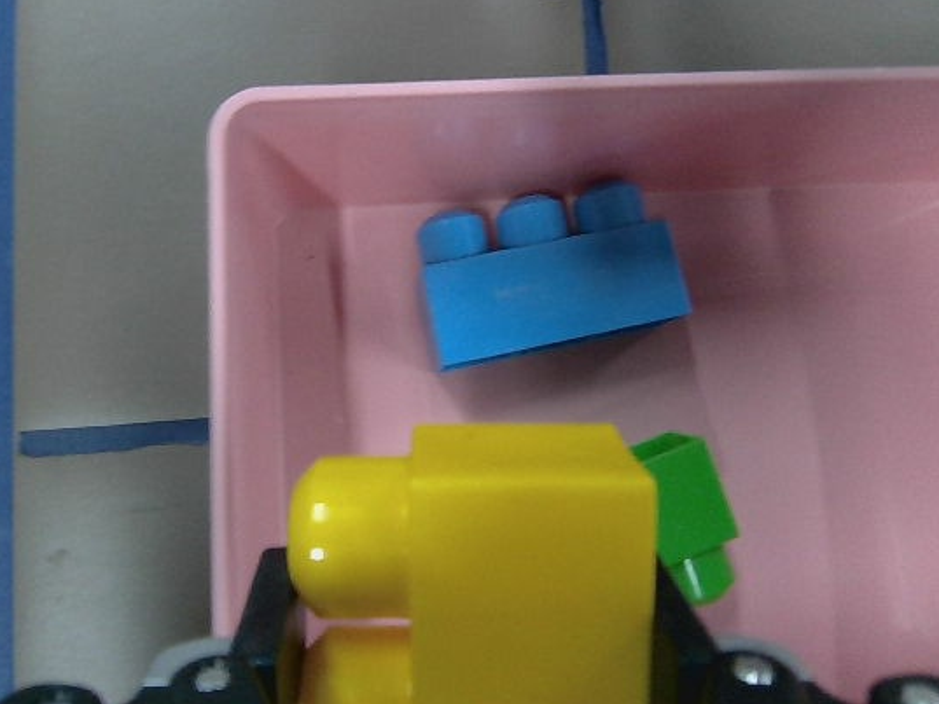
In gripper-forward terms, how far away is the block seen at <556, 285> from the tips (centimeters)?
About 14.6 cm
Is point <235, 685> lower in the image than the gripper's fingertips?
Yes
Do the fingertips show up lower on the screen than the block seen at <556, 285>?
Yes
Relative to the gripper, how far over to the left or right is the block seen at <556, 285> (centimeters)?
Right: 4.3 cm
